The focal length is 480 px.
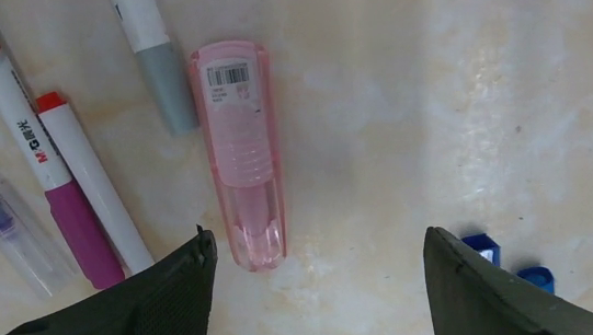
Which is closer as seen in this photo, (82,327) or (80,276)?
(82,327)

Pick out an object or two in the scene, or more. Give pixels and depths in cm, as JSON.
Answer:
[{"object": "magenta-grip pen", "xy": [77, 191], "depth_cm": 17.1}, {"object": "pink cap", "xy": [239, 151], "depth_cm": 16.5}]

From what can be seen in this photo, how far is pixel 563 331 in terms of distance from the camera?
0.226 feet

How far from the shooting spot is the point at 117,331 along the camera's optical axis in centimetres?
7.8

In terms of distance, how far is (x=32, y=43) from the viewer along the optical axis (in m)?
0.164

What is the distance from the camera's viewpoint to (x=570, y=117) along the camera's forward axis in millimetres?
181

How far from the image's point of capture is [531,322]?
75 millimetres

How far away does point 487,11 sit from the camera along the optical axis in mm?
168

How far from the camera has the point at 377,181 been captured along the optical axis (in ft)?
0.604

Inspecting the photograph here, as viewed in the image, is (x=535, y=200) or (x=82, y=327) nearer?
(x=82, y=327)

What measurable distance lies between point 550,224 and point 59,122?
0.193 metres

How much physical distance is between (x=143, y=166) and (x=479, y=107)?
0.128 metres

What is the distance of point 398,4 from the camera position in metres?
0.166

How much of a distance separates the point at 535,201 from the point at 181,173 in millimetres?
142

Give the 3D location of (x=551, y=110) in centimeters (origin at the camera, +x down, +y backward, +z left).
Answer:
(-2.3, -17.9, -10.0)

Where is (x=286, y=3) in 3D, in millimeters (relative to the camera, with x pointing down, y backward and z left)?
(-56, -165, 3)

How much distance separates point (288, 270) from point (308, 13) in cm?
10.0

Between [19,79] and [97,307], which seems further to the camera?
[19,79]
